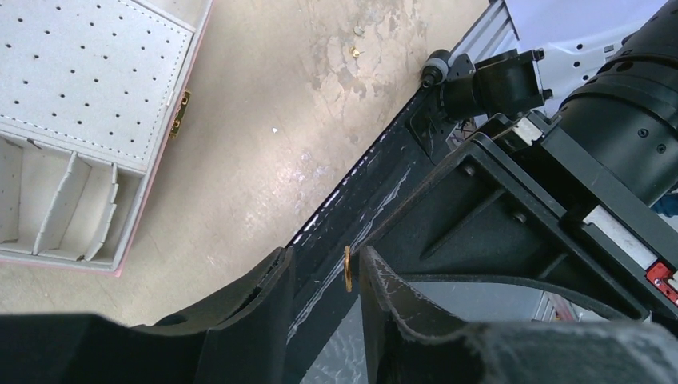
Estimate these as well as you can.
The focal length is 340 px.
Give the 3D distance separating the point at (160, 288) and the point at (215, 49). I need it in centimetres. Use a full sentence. From the point at (160, 288) to the point at (215, 49) it is 22.5 centimetres.
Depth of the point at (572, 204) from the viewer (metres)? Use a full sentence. The point at (572, 204) lies at roughly 0.137 metres from the camera.
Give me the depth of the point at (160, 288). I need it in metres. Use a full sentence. The point at (160, 288) sits 0.292 metres from the camera.
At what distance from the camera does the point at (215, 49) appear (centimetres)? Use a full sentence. From where the picture was taken, the point at (215, 49) is about 32.8 centimetres away.
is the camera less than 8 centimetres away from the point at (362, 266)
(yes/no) No
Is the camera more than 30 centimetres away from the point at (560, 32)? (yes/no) Yes
